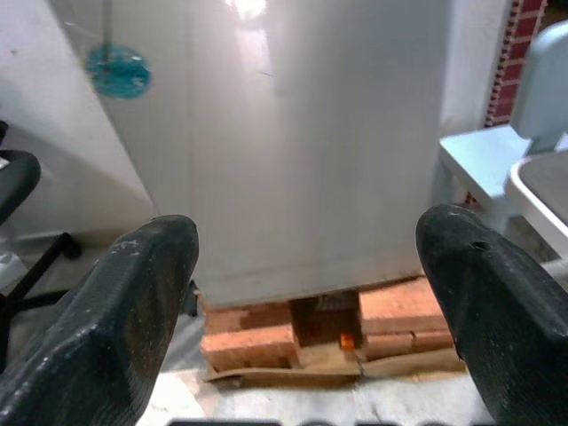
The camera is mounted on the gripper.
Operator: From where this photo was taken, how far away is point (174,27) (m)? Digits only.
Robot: 0.392
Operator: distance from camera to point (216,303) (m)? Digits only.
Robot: 0.735
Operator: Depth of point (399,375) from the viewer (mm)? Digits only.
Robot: 775
